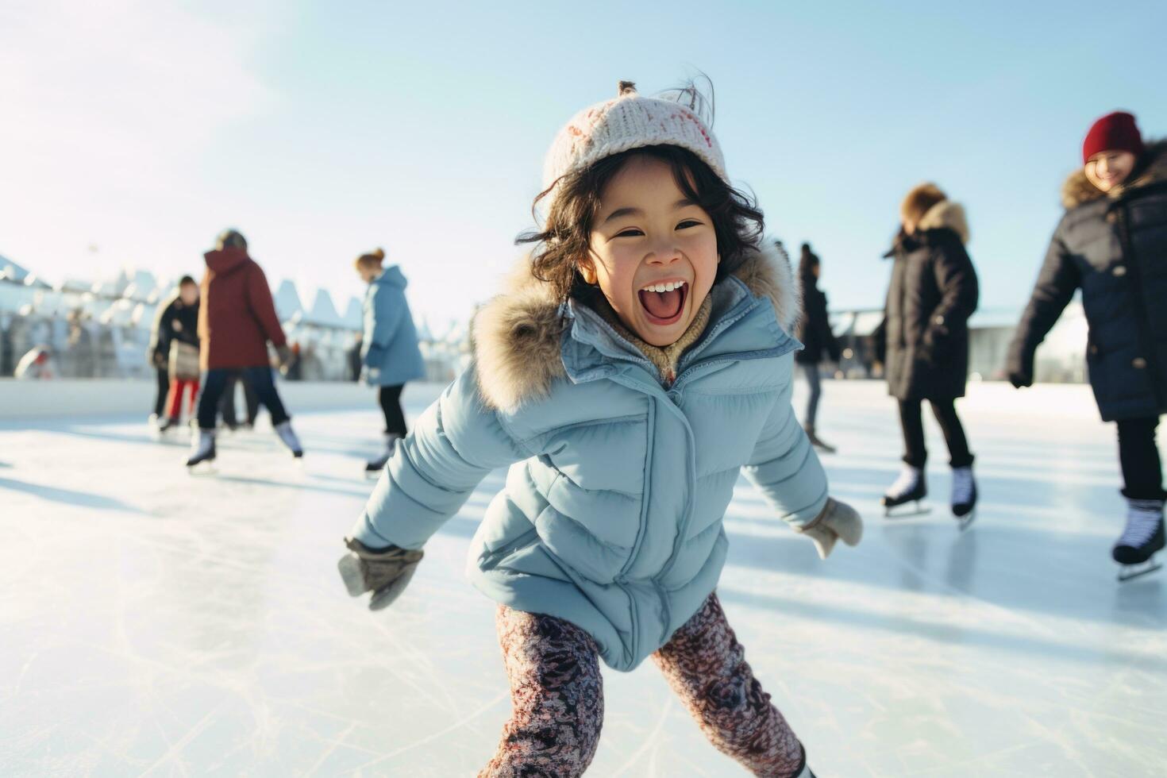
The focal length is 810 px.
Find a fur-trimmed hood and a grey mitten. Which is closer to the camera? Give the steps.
Fur-trimmed hood: at (543, 323), depth ~ 86.9 cm
Grey mitten: at (377, 571), depth ~ 98.4 cm
Comparison: 86.9 < 98.4
Closer: fur-trimmed hood
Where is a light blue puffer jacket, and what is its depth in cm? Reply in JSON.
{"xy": [607, 460], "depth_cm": 85.1}
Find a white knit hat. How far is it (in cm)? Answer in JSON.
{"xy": [629, 134], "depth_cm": 88.6}
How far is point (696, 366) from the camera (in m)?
0.88
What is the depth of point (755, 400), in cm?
93.1
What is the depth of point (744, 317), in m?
0.91
